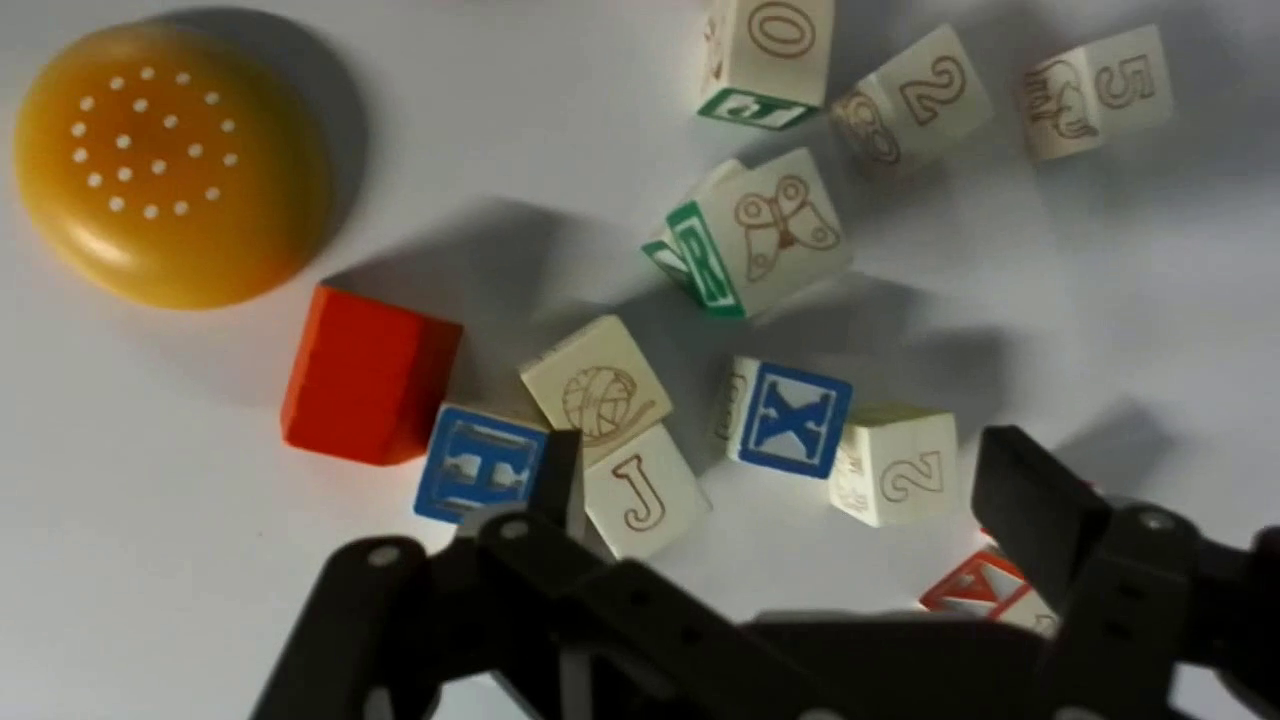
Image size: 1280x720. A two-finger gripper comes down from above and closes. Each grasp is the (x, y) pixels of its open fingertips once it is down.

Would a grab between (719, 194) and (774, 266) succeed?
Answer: No

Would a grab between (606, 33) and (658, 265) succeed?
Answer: No

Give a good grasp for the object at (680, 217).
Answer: [[660, 146], [796, 329]]

